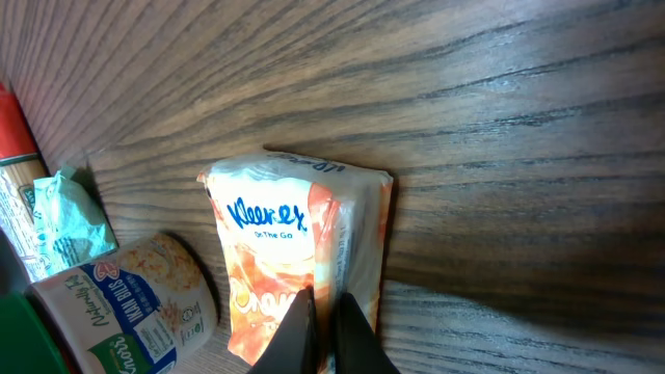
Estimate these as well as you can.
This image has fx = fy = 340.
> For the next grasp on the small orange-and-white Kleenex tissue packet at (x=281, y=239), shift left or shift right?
left
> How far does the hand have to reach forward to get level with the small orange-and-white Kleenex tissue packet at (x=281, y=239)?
about 0.009 m
